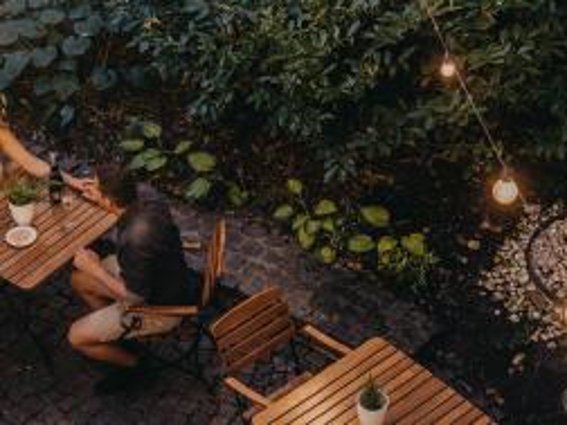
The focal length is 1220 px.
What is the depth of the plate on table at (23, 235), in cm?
693.0
